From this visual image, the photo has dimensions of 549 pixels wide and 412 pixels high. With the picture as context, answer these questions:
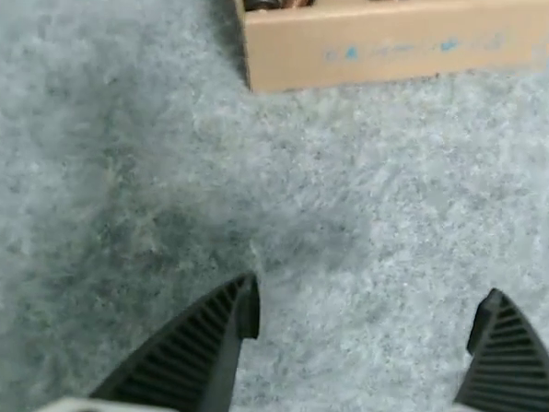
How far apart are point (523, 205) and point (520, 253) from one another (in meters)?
0.02

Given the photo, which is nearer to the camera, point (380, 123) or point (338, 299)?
point (338, 299)

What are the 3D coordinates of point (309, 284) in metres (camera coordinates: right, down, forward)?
(0.015, 0.033, 0.177)

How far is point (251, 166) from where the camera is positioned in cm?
19.2

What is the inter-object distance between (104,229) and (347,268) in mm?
107

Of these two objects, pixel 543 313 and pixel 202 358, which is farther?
pixel 543 313

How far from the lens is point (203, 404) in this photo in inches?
3.22

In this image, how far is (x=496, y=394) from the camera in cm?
8.0

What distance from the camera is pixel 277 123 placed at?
199 mm

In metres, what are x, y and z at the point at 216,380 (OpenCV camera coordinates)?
(-0.013, 0.038, 0.091)

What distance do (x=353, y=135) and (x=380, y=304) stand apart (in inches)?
3.12

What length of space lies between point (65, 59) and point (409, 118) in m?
0.17

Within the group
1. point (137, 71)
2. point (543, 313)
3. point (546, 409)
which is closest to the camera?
point (546, 409)

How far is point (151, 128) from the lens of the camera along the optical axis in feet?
0.65

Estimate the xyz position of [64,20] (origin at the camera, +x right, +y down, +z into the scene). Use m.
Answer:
(-0.106, -0.093, 0.214)

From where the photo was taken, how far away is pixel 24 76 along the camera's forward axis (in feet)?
0.67

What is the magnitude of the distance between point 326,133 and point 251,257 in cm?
6.9

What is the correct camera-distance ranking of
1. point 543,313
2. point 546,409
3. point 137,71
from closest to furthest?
point 546,409, point 543,313, point 137,71

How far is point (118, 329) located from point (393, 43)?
0.17 metres

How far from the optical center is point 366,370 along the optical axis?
16.7cm

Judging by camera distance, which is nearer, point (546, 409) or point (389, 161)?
point (546, 409)

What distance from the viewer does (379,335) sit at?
17.1cm

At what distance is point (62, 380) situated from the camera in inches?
6.55
